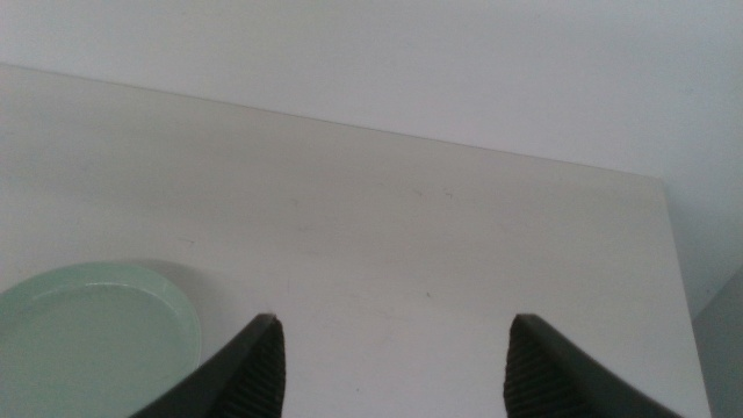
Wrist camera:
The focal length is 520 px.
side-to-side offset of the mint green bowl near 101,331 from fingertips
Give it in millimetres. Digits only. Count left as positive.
+231
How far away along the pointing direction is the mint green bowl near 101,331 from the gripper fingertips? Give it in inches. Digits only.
10.8
